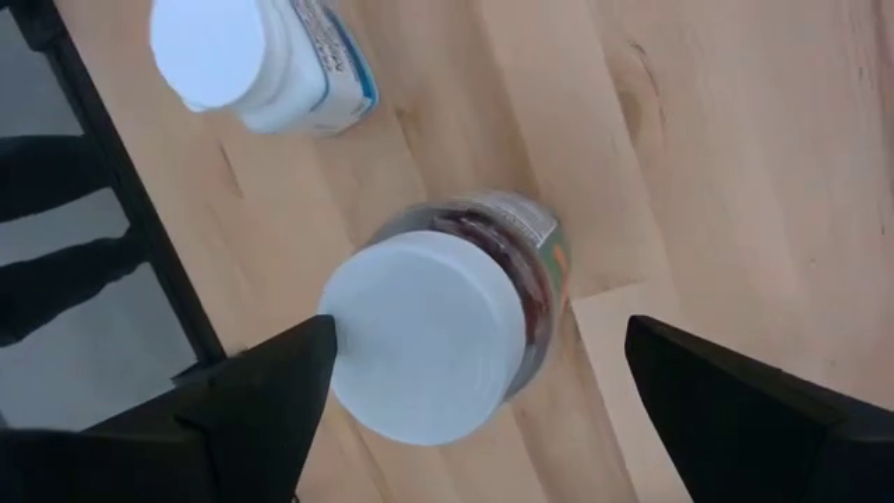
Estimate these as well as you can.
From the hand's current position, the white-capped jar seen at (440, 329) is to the left.
